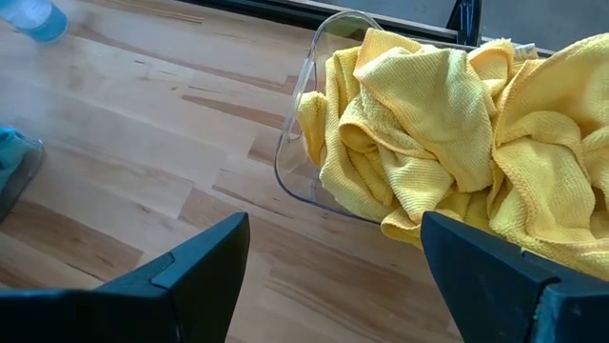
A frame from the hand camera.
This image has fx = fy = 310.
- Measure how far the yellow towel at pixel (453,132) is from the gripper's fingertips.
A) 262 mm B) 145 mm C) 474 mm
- B) 145 mm
